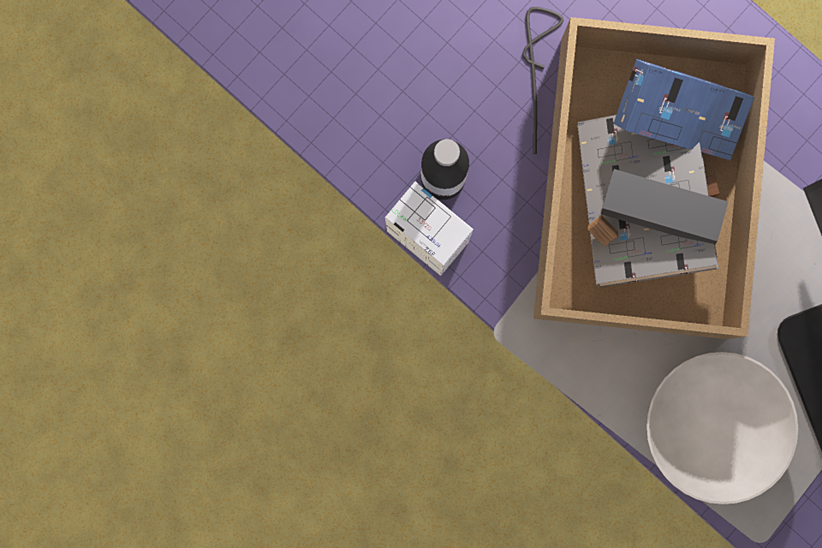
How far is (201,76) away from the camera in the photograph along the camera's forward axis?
286.0 centimetres

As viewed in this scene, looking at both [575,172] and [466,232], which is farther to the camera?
[575,172]

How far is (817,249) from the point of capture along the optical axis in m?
2.02

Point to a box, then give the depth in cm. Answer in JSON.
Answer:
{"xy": [682, 110], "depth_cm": 193.3}

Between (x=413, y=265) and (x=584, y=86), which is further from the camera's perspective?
(x=413, y=265)

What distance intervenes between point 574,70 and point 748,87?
230 mm

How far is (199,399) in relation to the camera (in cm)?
281.8

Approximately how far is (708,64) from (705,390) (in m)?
0.44

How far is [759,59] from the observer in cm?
195.4

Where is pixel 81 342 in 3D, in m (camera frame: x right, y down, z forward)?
(-0.613, 0.128, 2.825)

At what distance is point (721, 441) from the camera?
2.00 metres

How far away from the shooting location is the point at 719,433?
200.3 centimetres

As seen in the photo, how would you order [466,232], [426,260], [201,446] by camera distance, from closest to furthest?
1. [466,232]
2. [426,260]
3. [201,446]

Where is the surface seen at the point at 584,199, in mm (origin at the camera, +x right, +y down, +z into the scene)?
(232, -100, 2027)

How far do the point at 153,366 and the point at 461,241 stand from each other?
113.3 cm

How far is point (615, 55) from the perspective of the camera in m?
2.04

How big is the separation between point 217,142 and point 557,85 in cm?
100.1

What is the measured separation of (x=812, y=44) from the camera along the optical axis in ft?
9.39
